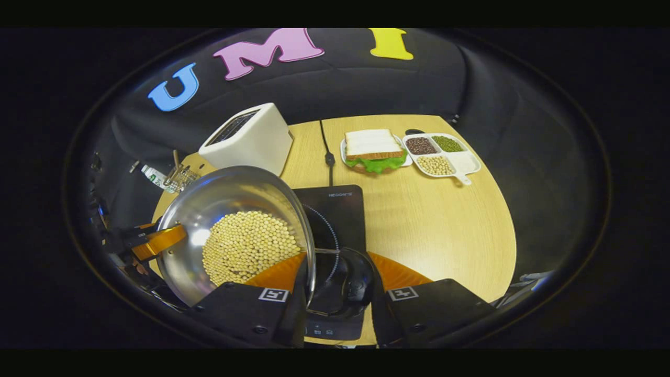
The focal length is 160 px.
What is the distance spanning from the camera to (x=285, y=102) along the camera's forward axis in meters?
0.422

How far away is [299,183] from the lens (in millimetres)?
292

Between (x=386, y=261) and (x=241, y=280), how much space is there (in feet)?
0.572

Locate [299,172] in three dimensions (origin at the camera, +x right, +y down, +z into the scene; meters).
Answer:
(-0.071, -0.065, 0.307)

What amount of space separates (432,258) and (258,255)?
0.233 meters

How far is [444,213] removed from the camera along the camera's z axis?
8.03 inches

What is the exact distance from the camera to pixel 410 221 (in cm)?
21.0

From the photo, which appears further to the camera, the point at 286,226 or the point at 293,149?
the point at 293,149

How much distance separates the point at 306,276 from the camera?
0.329 ft

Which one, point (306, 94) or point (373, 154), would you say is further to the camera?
point (306, 94)

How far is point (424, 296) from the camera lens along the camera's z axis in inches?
2.12

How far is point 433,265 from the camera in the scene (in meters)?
0.171

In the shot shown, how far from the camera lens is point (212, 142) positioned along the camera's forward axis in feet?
0.682

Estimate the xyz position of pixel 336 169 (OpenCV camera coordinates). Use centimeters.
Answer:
(0.2, -6.5, 28.4)

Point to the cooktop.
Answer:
(335,210)

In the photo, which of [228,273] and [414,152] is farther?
[414,152]

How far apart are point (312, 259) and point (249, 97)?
614mm

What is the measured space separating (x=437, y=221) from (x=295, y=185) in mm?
257
